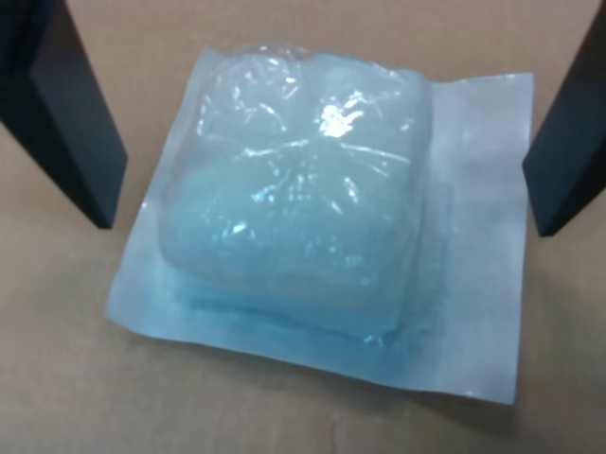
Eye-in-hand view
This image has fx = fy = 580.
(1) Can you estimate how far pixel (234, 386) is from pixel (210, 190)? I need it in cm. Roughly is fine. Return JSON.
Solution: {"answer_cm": 4}
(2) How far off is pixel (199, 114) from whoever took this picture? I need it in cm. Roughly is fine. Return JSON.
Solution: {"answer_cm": 12}
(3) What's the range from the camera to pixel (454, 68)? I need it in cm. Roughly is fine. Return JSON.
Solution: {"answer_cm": 17}
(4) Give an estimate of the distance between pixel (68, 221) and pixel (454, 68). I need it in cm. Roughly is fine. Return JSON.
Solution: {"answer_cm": 11}
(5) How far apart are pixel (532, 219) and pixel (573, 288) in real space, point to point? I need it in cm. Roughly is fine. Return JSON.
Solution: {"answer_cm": 2}
